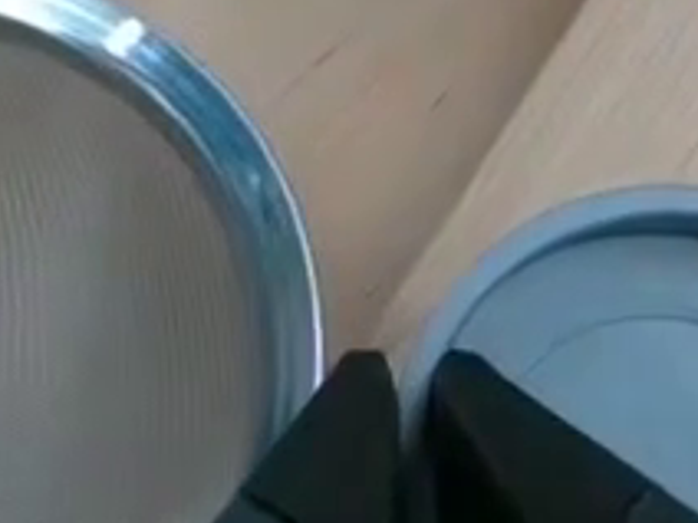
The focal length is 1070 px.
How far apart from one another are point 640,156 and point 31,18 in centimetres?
10.6

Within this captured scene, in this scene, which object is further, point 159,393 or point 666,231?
point 159,393

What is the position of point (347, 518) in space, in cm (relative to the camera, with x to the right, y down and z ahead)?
(0.0, 1.7, 7.0)

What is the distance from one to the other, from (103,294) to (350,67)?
0.071 m

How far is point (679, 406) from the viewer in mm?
113

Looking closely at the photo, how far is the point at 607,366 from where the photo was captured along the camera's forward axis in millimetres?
113

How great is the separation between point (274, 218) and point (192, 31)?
6.6 centimetres

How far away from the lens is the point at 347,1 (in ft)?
0.733

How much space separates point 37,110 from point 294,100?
0.053m

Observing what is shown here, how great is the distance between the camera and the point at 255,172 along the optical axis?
175mm

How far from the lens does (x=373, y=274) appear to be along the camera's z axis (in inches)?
8.32

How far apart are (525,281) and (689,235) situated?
0.018 m

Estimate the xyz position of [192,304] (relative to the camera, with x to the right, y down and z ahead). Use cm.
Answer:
(-2.6, 0.7, 18.0)

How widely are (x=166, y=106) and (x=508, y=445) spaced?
4.47 inches

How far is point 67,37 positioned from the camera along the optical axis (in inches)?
7.25

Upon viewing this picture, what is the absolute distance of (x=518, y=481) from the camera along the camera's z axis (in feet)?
0.252

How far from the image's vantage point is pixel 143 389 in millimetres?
182

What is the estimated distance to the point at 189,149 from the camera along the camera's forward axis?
179 millimetres

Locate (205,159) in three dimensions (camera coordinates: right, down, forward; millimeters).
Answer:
(-24, -17, 177)
